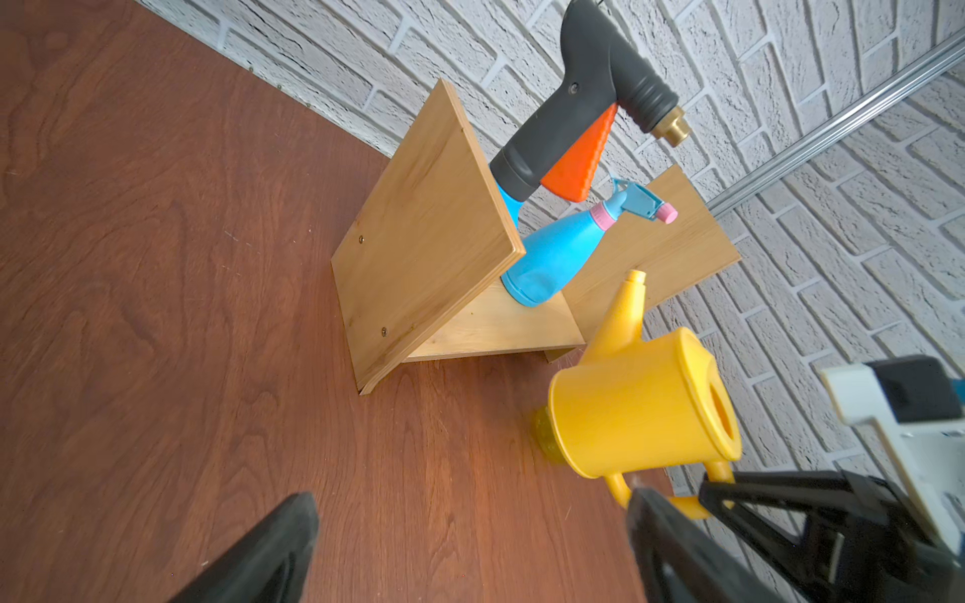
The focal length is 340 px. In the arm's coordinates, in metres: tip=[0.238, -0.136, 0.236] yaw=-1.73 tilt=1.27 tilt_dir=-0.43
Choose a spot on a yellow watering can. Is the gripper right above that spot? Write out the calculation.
Yellow watering can: pixel (638, 411)
Going straight down, the gripper lands at: (260, 568)
Offset right in the picture ≈ 0.173 m
Offset up in the picture ≈ 0.083 m
Picture right, in the arm's axes = (cos(yaw), sin(yaw)) = (cos(-1.73), sin(-1.73)) = (-0.159, -0.987)
Picture up, in the arm's axes = (-sin(yaw), cos(yaw)) = (0.987, -0.159)
Move = offset right × picture right + offset up × picture up = 0.173 × (-0.159, -0.987) + 0.083 × (0.987, -0.159) = (0.054, -0.184) m
Goal = tip + move = (0.238, -0.136) + (0.054, -0.184) = (0.292, -0.320) m
Length of the move = √(0.054² + (-0.184)²) = 0.192 m
Lined up (within 0.02 m)? 0.192 ≥ 0.02, so no
